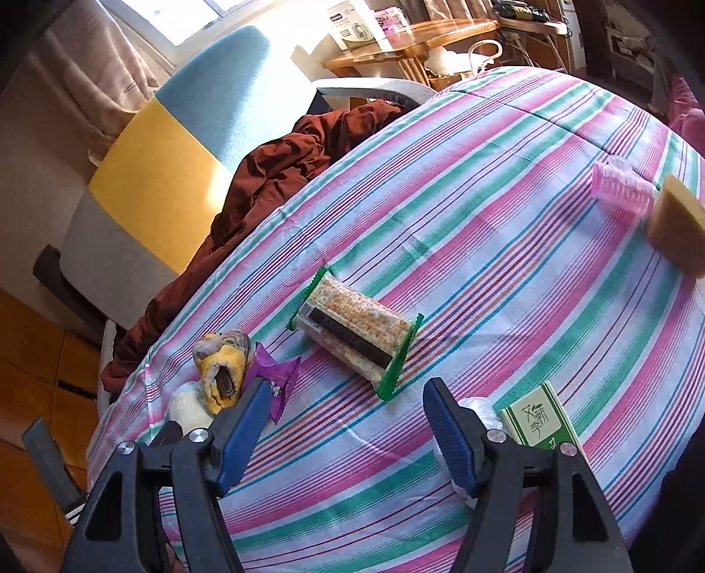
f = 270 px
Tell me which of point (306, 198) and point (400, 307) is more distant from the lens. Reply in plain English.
Comparing how far point (306, 198) and point (400, 307) are from the camera, the farther is point (306, 198).

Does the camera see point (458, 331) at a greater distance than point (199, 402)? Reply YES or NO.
NO.

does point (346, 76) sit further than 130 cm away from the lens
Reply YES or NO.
NO.

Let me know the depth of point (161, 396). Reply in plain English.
Point (161, 396) has a depth from the camera of 31.9 cm.

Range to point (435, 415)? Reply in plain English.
From the viewpoint of this photo, point (435, 415) is 9.8 cm away.

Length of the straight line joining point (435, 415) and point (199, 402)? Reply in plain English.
The distance of point (435, 415) from point (199, 402) is about 22.0 cm.

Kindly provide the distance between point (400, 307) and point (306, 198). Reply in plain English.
The vector from point (400, 307) to point (306, 198) has a length of 20.6 cm.

